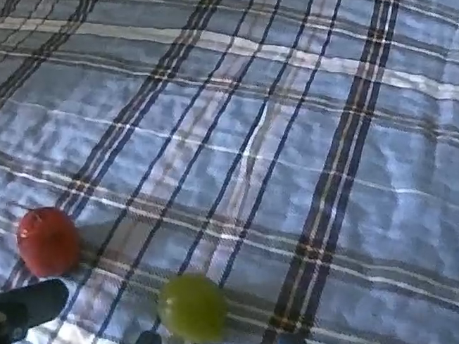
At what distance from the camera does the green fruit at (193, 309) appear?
That's 198 mm.
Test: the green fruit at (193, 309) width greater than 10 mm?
yes
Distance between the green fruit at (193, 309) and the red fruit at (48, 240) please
They're about 74 mm apart.
